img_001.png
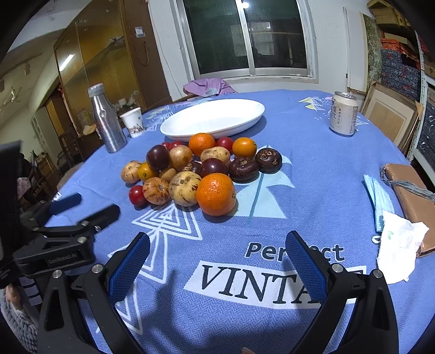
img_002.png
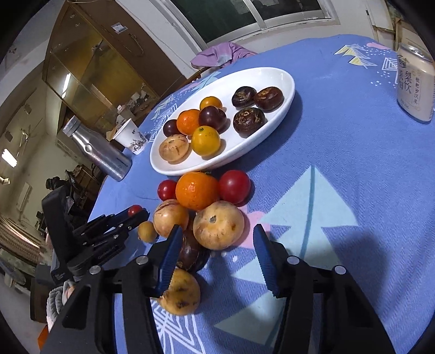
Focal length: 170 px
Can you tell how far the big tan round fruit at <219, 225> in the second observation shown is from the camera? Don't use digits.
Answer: thirteen centimetres
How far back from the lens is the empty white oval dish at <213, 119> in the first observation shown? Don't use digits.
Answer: forty-three centimetres
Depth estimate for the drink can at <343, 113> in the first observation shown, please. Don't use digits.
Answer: twenty-five centimetres
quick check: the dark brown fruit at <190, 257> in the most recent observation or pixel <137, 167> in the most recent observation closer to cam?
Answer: the dark brown fruit at <190, 257> in the most recent observation
